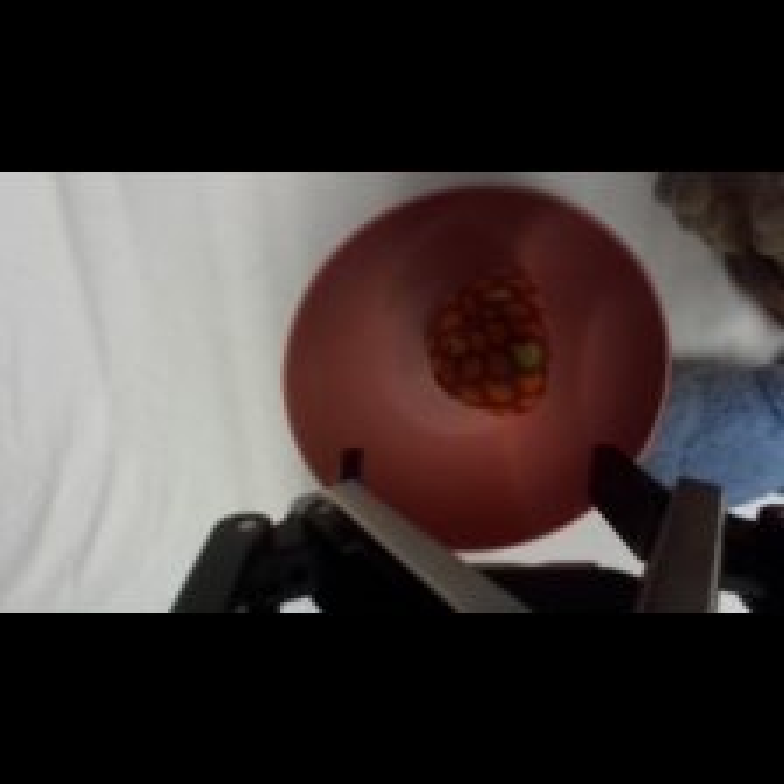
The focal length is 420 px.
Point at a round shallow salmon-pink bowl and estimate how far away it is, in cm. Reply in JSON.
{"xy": [369, 334], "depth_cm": 23.2}
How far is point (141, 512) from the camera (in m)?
0.282
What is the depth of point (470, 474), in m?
0.247
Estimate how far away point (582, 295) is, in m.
0.206
